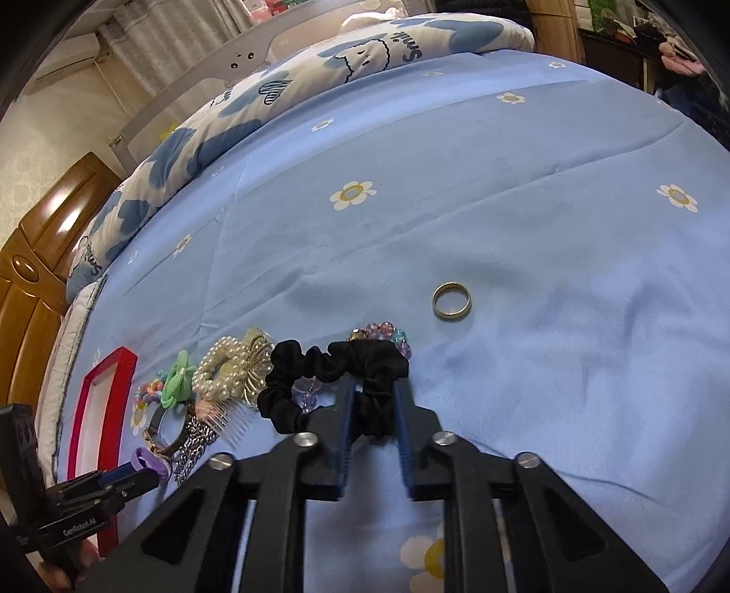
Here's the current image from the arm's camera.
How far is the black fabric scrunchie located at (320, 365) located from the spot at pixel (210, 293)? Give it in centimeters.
20.1 cm
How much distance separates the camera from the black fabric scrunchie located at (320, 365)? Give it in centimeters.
14.3 cm
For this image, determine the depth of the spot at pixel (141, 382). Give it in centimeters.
24.9 cm
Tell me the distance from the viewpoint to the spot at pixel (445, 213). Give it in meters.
0.205 m
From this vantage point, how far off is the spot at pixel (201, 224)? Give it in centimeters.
40.5 cm
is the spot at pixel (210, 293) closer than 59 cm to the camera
yes
